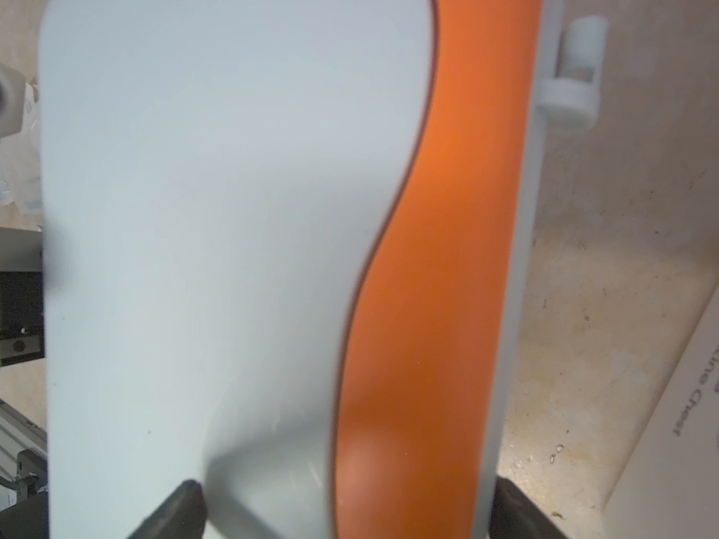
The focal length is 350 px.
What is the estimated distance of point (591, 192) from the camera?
0.18 meters

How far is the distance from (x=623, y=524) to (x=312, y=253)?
0.699ft

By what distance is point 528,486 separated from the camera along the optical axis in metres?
0.20

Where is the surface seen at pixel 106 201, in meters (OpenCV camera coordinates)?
(-0.073, -0.018, 0.099)

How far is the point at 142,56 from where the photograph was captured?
90mm

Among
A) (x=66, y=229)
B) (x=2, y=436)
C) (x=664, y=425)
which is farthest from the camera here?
(x=2, y=436)

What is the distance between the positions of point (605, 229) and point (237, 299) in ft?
0.60

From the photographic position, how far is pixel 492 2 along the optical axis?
6.1cm

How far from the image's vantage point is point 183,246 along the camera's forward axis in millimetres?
88

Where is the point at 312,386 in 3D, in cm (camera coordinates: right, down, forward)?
(-1.0, 2.4, 7.4)

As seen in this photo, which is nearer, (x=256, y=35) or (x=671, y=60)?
(x=256, y=35)

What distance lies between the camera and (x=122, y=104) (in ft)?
0.31

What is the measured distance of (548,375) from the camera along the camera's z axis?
194 millimetres

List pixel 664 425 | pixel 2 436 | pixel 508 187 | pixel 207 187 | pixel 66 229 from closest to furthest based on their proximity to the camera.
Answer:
pixel 508 187
pixel 207 187
pixel 66 229
pixel 664 425
pixel 2 436

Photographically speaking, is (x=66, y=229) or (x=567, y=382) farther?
(x=567, y=382)

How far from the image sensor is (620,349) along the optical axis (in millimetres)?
180

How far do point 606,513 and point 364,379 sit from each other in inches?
7.80

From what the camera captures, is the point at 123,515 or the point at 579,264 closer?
the point at 123,515

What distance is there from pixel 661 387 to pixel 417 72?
196mm

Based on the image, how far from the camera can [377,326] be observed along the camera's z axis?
0.221 ft

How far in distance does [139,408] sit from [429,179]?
0.325ft

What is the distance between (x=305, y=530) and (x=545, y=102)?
0.10 metres

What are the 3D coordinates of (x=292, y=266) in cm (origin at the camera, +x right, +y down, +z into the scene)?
(-1.4, 0.0, 7.4)
